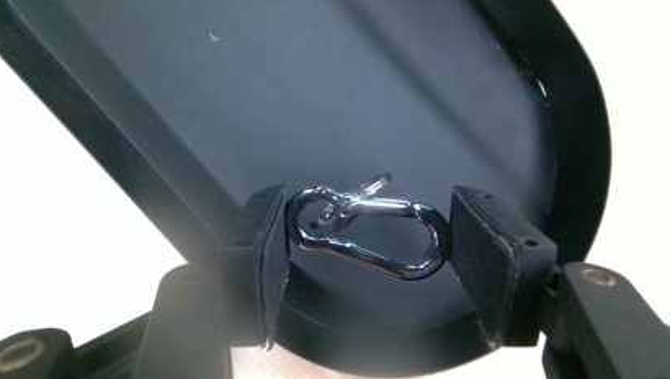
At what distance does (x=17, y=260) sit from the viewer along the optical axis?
0.511 feet

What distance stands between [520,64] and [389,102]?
5.7 cm

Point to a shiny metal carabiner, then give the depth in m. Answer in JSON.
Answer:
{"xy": [366, 234], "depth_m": 0.154}

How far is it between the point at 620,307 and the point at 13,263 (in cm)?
21.2

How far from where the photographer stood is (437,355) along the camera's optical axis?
13.9 centimetres

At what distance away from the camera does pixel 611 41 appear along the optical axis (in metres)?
0.15

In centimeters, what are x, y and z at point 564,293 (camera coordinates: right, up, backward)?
(4.2, -1.9, -6.4)

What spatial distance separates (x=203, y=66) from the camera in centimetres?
14.8

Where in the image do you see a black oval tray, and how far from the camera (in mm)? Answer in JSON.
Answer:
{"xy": [564, 120], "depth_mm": 142}

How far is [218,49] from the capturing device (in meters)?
0.15

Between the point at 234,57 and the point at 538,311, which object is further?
the point at 234,57

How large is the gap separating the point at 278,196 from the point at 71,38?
0.418 ft

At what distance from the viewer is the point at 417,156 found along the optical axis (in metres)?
0.15

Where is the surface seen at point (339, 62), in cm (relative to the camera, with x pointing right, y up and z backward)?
(0.2, 5.3, -14.8)

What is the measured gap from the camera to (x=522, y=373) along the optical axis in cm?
16.4

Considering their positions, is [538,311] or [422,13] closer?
[538,311]

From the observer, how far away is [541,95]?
0.487 feet
